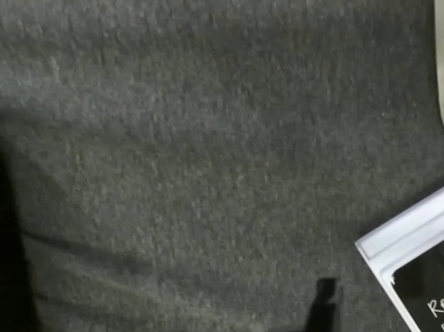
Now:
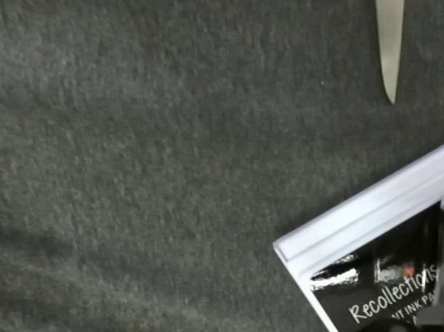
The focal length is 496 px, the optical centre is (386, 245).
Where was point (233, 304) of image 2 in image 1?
[294, 320]
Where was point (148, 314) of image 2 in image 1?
[217, 327]
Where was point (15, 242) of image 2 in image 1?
[102, 261]
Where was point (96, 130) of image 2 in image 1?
[178, 159]
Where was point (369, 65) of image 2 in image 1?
[427, 96]
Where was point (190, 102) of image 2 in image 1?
[262, 133]
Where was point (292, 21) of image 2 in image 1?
[358, 58]
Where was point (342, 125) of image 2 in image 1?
[401, 152]
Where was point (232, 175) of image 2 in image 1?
[298, 199]
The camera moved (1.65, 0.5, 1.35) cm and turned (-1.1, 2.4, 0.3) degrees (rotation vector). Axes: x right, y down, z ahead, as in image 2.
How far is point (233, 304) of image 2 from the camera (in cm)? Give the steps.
Same point in image 1: (294, 320)
Lens distortion: small
Without the rotation = (294, 320) rotated by (1.1, -2.4, -0.3) degrees = (273, 311)
Shift in x = 273 − 233 = 40 px
Pixels from centre = 273 − 386 = -113 px
Depth = (focal length × move right − pixels from centre × move ahead) ÷ shift = (496 × 1.65 − (-113) × 1.35) ÷ 40 = (818.4 − (-152.55)) ÷ 40 = 970.95 ÷ 40 = 24.3 cm
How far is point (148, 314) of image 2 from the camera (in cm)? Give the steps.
Same point in image 1: (217, 327)
Lens distortion: small
Without the rotation = (217, 327) rotated by (1.1, -2.4, -0.3) degrees = (194, 319)
Shift in x = 194 − 148 = 46 px
Pixels from centre = 194 − 386 = -192 px
Depth = (focal length × move right − pixels from centre × move ahead) ÷ shift = (496 × 1.65 − (-192) × 1.35) ÷ 46 = (818.4 − (-259.2)) ÷ 46 = 1077.6 ÷ 46 = 23.4 cm
